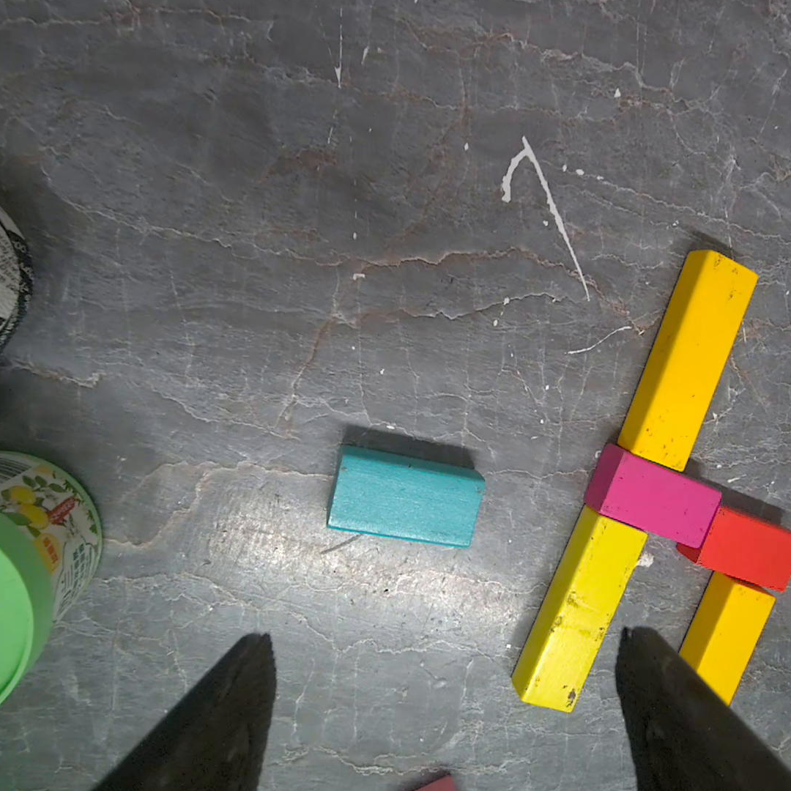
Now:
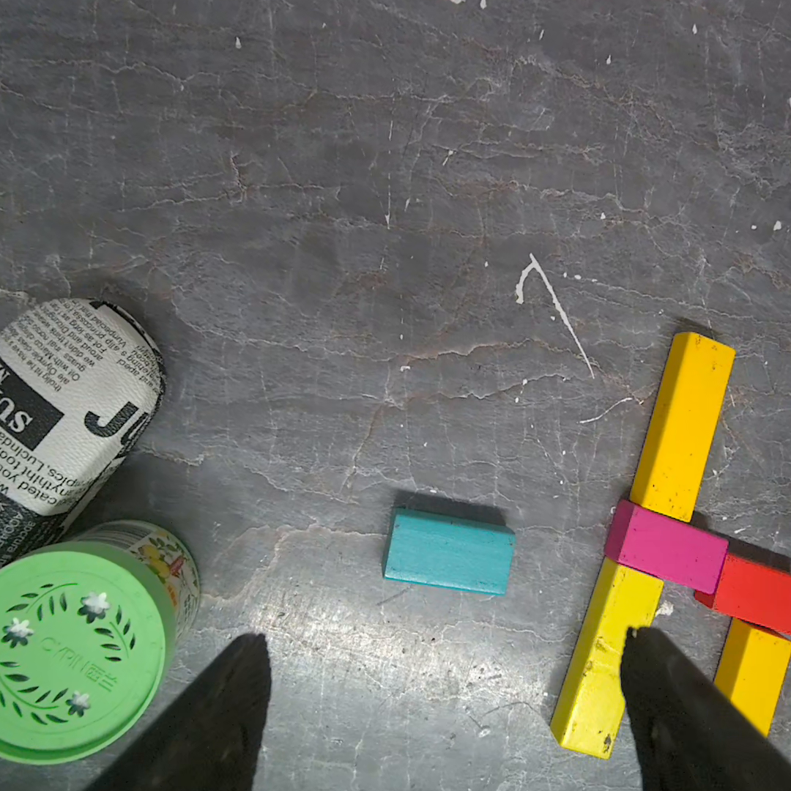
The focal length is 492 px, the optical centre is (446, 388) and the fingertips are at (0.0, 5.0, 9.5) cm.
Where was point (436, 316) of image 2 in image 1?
[400, 212]
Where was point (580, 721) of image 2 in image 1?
[544, 676]
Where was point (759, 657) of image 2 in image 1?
[738, 611]
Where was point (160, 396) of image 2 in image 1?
[25, 296]
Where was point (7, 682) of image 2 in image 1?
out of view
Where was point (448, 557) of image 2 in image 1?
[405, 505]
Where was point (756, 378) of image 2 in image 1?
[774, 310]
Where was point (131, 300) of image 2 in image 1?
out of view
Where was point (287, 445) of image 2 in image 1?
[207, 366]
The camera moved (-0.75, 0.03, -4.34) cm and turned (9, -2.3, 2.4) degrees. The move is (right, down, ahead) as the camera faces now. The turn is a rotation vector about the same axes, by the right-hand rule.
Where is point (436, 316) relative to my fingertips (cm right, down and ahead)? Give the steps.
Match in image 1: (400, 212)
Lens distortion: small
Without the rotation = (400, 212) rotated by (-9, 2.3, -2.4) degrees = (416, 297)
Parallax in x = 416 − 436 = -20 px
Pixels from centre = 416 − 446 = -30 px
Depth = (focal length × move right − pixels from centre × move ahead) / parallax = (492 × (-0.75) − (-30) × (-4.34)) / (-20) = (-369 − 130.2) / (-20) = -499.2 / (-20) = 25.0 cm
Right of the camera ≈ -0.5 cm
Down from the camera ≈ -3.4 cm
From the fingertips = (right, down, depth) − fingertips = (-0.5, -3.4, 25.0) − (0.0, 5.0, 9.5) = (-0.5, -8.4, 15.5) cm
If I closed now, would that point be between the fingertips? no
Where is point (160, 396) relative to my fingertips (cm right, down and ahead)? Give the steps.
Match in image 1: (25, 296)
Lens distortion: small
Without the rotation = (25, 296) rotated by (-9, 2.3, -2.4) degrees = (62, 392)
Parallax in x = 62 − 160 = -98 px
Pixels from centre = 62 − 446 = -384 px
Depth = (focal length × move right − pixels from centre × move ahead) / parallax = (492 × (-0.75) − (-384) × (-4.34)) / (-98) = (-369 − 1666.56) / (-98) = -2035.56 / (-98) = 20.8 cm
Right of the camera = (x − centre x) × depth / focal length = (160 − 446) × 20.8 / 492 = -12.1 cm
Down from the camera = (y − centre y) × depth / focal length = (396 − 388) × 20.8 / 492 = 0.3 cm
From the fingertips = (right, down, depth) − fingertips = (-12.1, 0.3, 20.8) − (0.0, 5.0, 9.5) = (-12.1, -4.7, 11.3) cm
If I closed now, would that point be between the fingertips? no
